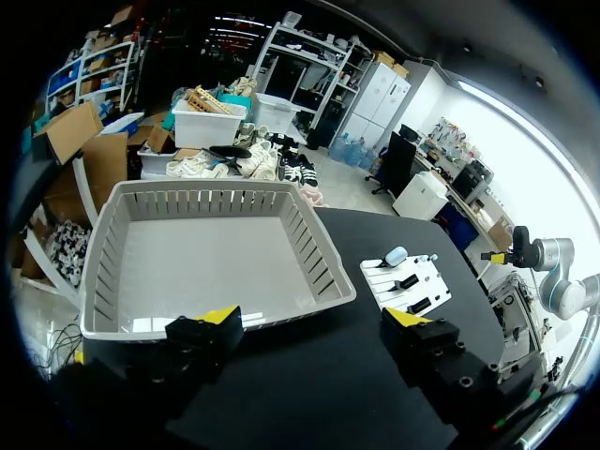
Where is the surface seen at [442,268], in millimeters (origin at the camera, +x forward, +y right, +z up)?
(558, 434, -109)

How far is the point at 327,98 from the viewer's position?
8.341ft

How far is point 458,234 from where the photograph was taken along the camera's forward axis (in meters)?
2.338

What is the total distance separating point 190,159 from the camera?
0.704 metres

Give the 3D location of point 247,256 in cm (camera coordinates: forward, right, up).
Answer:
(31.3, -11.0, -3.4)

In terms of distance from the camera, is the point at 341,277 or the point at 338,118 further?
the point at 338,118

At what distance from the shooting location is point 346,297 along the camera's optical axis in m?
0.238

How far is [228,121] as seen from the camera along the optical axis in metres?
0.817

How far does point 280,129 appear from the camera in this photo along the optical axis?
50.03 inches

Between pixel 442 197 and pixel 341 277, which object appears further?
pixel 442 197

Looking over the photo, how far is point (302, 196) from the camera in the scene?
0.350m

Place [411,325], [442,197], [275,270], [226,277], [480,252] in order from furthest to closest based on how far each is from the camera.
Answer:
1. [480,252]
2. [442,197]
3. [275,270]
4. [226,277]
5. [411,325]

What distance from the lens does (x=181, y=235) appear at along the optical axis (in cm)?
27.9

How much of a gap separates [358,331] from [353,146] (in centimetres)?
306.5

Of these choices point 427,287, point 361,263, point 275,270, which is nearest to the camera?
point 275,270

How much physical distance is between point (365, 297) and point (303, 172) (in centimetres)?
76.4

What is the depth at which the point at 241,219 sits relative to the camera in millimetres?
361

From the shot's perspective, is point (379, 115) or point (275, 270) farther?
point (379, 115)

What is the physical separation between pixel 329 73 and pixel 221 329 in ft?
11.871

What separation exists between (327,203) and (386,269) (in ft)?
5.372

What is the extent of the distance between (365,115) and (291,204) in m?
3.301

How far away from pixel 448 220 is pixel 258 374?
121.76 inches

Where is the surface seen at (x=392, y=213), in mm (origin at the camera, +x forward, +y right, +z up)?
(2515, 1060, 308)
